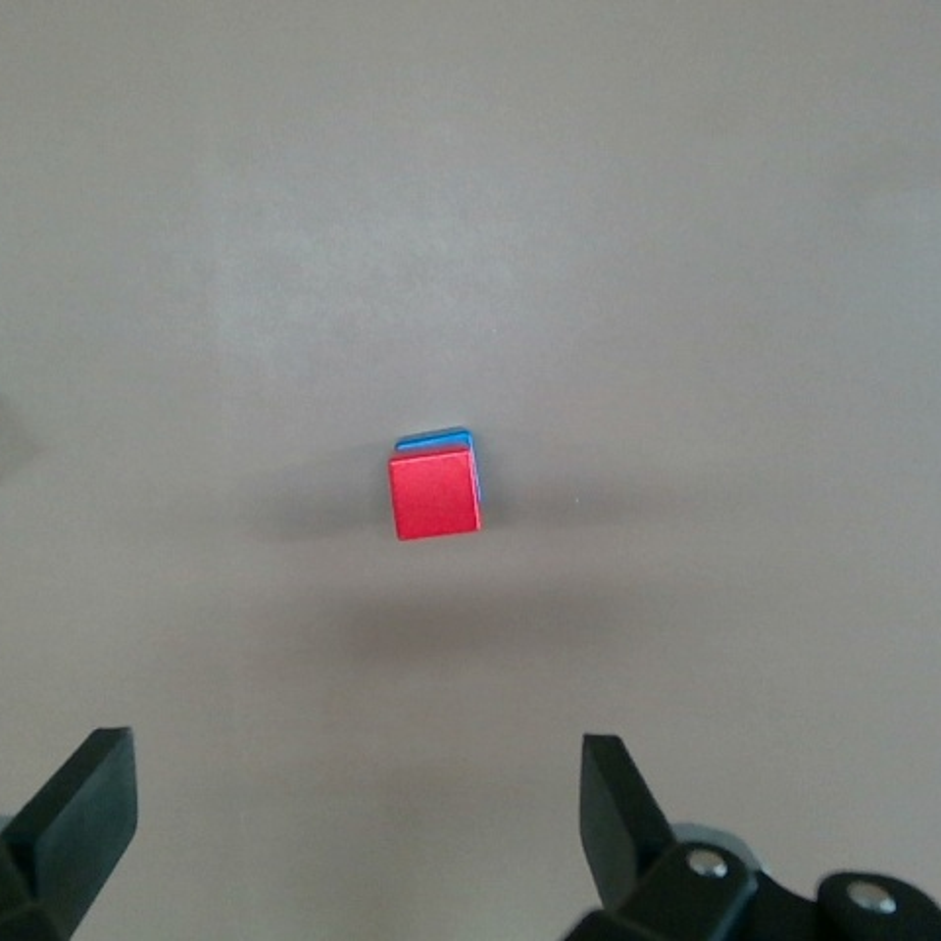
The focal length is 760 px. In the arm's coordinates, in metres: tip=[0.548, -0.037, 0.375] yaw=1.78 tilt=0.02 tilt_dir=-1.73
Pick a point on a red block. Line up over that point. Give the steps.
Red block: at (434, 493)
Spot straight below the gripper: (400, 521)
Offset right in the image ≈ 0.020 m
Offset up in the image ≈ 0.017 m
Image right, in the arm's axes = (cos(yaw), sin(yaw)) = (cos(1.78), sin(1.78)) = (-0.208, 0.978)
Image up, in the arm's axes = (-sin(yaw), cos(yaw)) = (-0.978, -0.208)
Move = offset right × image right + offset up × image up = 0.020 × (-0.208, 0.978) + 0.017 × (-0.978, -0.208) = (-0.021, 0.016) m
New position = tip + move = (0.548, -0.037) + (-0.021, 0.016) = (0.527, -0.021) m
Length of the move = √((-0.021)² + 0.016²) = 0.026 m
Lined up already (within 0.02 m)? 0.026 ≥ 0.02, so no
